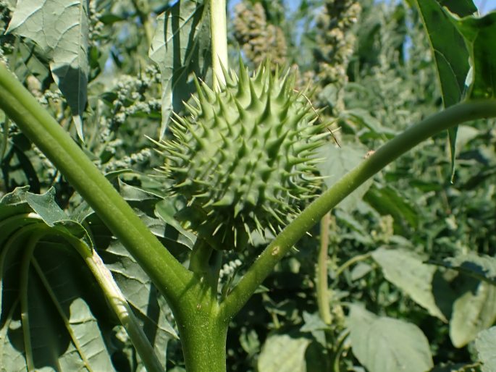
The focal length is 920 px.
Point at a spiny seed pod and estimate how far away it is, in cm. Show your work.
Location: (244, 156)
Endpoints: (206, 240), (279, 75)
Size in pixels = √((279 − 206)² + (240 − 75)²) = 180 px
Physical size ≈ 5.2 cm
Distance = focal length × physical size ÷ size in pixels = 920 × 5.2 ÷ 180 = 26.6 cm
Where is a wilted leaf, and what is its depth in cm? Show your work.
Location: (410, 276)
Endpoints: (382, 248), (447, 320)
Size in pixels = √((447 − 382)² + (320 − 248)²) = 97 px
Physical size ≈ 4.3 cm
Distance = focal length × physical size ÷ size in pixels = 920 × 4.3 ÷ 97 = 40.8 cm
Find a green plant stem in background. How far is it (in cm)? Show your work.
Location: (324, 271)
Endpoints: (324, 321), (326, 213)
Size in pixels = √((326 − 324)² + (321 − 213)²) = 108 px
Physical size ≈ 4.6 cm
Distance = focal length × physical size ÷ size in pixels = 920 × 4.6 ÷ 108 = 39.2 cm
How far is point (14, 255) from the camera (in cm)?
29.0
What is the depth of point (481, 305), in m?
0.382
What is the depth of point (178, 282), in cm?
25.3
